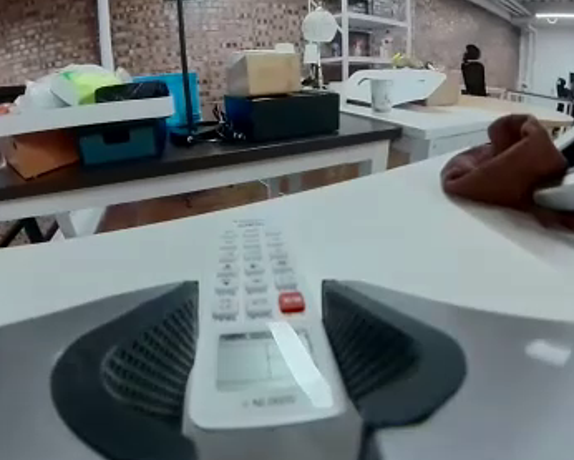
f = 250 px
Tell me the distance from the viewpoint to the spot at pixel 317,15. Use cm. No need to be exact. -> approx. 70 centimetres
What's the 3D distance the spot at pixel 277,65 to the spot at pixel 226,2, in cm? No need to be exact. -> approx. 229 centimetres
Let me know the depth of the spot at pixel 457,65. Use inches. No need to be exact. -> approx. 137 inches
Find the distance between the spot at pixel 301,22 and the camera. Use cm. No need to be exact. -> approx. 210 centimetres
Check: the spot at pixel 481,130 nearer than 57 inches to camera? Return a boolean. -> true
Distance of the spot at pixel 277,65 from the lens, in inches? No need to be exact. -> approx. 16 inches
